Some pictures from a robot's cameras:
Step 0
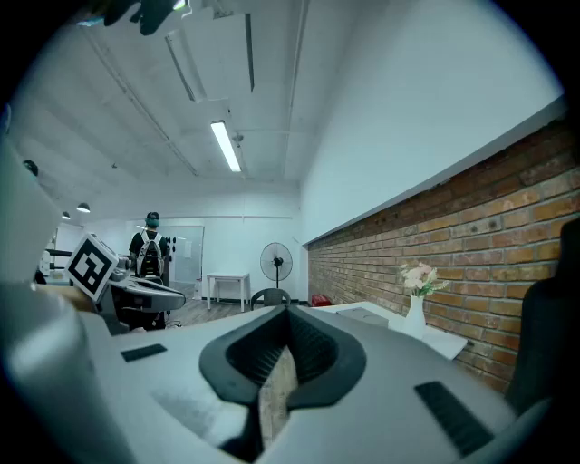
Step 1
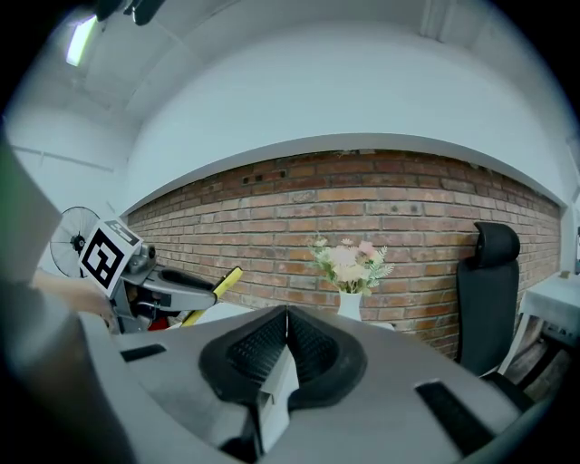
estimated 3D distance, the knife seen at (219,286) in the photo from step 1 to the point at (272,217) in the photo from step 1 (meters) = 0.42
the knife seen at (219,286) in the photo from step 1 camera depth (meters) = 0.18
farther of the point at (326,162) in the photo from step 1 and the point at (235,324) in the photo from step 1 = point at (326,162) in the photo from step 1
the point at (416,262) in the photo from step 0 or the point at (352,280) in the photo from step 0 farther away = point at (352,280) in the photo from step 0
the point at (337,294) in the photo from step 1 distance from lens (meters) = 0.48
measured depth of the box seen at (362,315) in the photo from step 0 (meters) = 0.62
